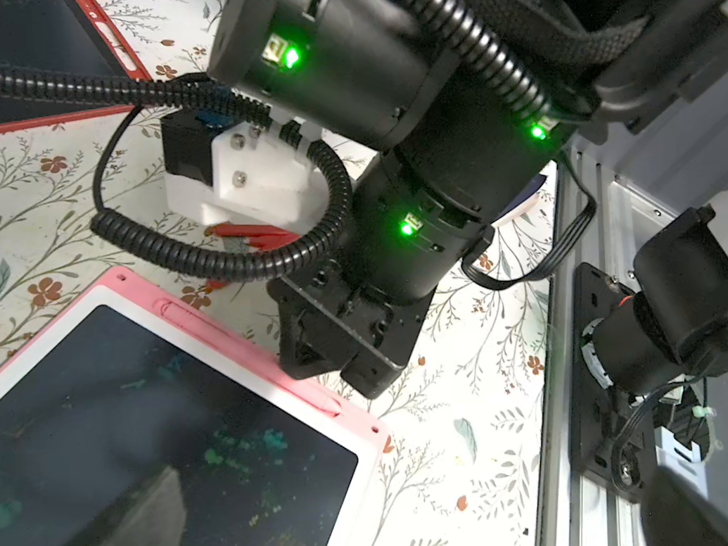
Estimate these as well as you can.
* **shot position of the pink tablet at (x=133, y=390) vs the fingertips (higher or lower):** higher
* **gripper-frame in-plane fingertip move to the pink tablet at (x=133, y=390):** 6 in left / 4 in down
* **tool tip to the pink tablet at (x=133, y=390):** 8 in
